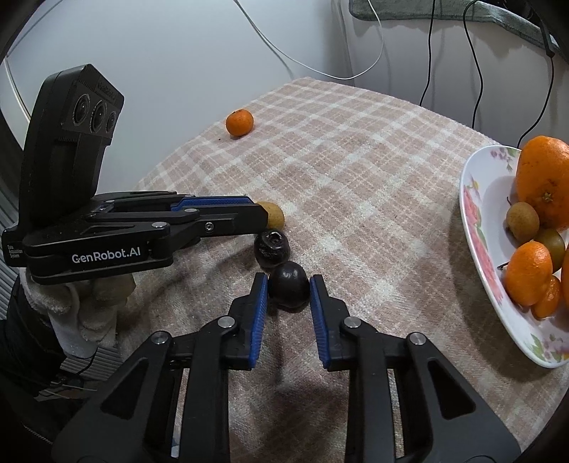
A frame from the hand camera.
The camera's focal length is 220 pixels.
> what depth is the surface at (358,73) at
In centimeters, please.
The depth is 43 cm.
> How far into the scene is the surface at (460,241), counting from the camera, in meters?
Approximately 0.12 m.
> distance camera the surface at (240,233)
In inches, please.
5 in, roughly.
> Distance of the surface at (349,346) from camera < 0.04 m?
no
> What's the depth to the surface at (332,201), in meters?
The camera is 0.17 m from the surface at (332,201).
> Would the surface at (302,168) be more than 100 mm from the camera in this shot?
yes
